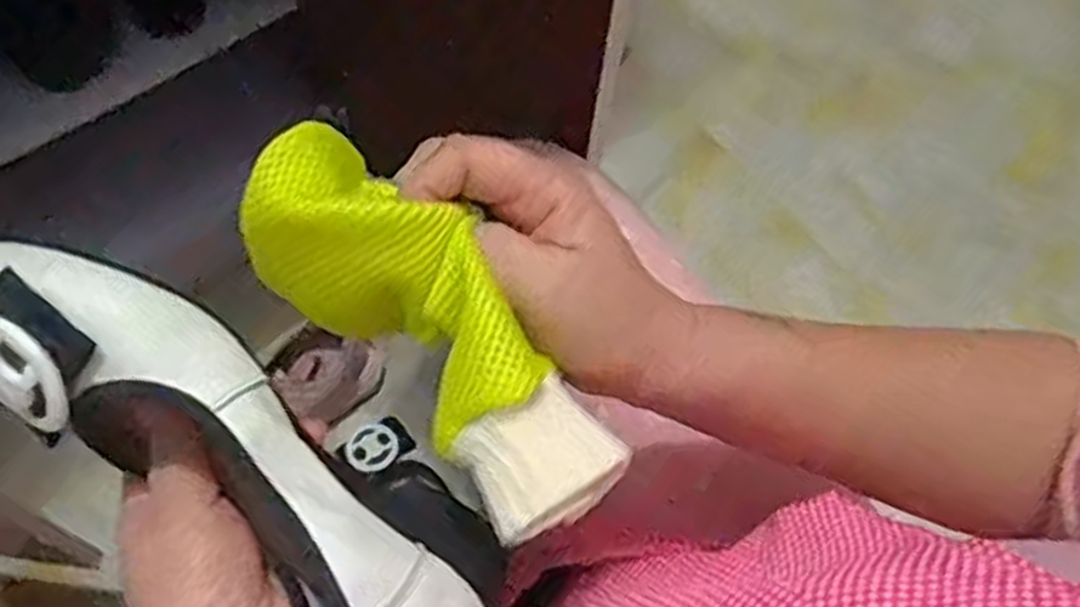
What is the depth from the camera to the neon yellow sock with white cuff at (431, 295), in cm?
30.1
